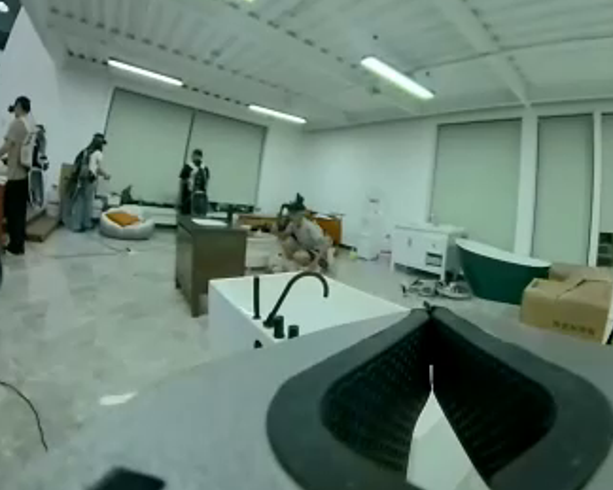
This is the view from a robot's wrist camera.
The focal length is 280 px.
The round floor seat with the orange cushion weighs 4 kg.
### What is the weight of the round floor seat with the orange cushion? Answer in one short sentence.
It weighs 4 kg.

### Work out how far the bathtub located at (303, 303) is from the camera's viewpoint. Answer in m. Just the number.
1.9

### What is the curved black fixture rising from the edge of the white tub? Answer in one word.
Faucet

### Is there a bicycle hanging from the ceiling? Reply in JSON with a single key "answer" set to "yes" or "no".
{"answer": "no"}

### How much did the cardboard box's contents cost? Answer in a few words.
Can't tell from the photo.

